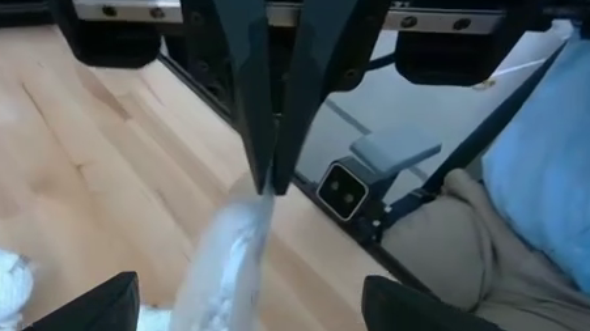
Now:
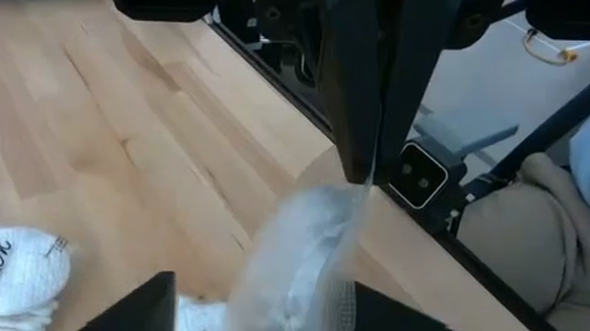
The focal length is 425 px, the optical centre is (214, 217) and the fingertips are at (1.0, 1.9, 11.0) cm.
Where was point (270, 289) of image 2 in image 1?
[207, 281]
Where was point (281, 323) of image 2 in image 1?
[216, 305]
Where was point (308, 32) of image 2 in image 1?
[225, 81]
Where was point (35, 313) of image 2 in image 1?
[2, 325]
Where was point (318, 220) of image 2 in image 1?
[240, 225]
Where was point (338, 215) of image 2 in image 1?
[248, 220]
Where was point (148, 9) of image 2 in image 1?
[99, 59]
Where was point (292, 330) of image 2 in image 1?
[225, 309]
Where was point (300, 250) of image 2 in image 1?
[227, 249]
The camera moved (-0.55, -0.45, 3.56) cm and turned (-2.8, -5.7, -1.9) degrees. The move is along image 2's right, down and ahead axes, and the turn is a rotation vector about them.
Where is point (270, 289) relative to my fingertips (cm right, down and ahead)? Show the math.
In image 1: (207, 281)
Lens distortion: small
Corrected for the turn = (207, 281) rotated by (2.8, 5.7, 1.9) degrees = (248, 260)
Shift in y = 260 - 289 = -29 px
Pixels from centre = 260 - 217 = 43 px
Depth = (focal length * move down - pixels from centre * move ahead) / shift = (425 * (-0.45) - 43 * 3.56) / (-29) = (-191.25 - 153.08) / (-29) = -344.33 / (-29) = 11.9 cm
Right of the camera = (x - centre x) * depth / focal length = (270 - 214) * 11.9 / 425 = 1.6 cm
Down from the camera = (y - centre y) * depth / focal length = (289 - 217) * 11.9 / 425 = 2.0 cm
From the fingertips = (right, down, depth) - fingertips = (1.6, 2.0, 11.9) - (1.0, 1.9, 11.0) = (0.6, 0.1, 0.9) cm
Between the fingers? maybe
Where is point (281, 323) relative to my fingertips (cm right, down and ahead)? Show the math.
In image 1: (216, 305)
Lens distortion: small
Corrected for the turn = (216, 305) rotated by (2.8, 5.7, 1.9) degrees = (256, 285)
Shift in y = 285 - 323 = -38 px
Pixels from centre = 285 - 217 = 68 px
Depth = (focal length * move down - pixels from centre * move ahead) / shift = (425 * (-0.45) - 68 * 3.56) / (-38) = (-191.25 - 242.08) / (-38) = -433.33 / (-38) = 11.4 cm
Right of the camera = (x - centre x) * depth / focal length = (281 - 214) * 11.4 / 425 = 1.8 cm
Down from the camera = (y - centre y) * depth / focal length = (323 - 217) * 11.4 / 425 = 2.8 cm
From the fingertips = (right, down, depth) - fingertips = (1.8, 2.8, 11.4) - (1.0, 1.9, 11.0) = (0.8, 0.9, 0.4) cm
Between the fingers? maybe
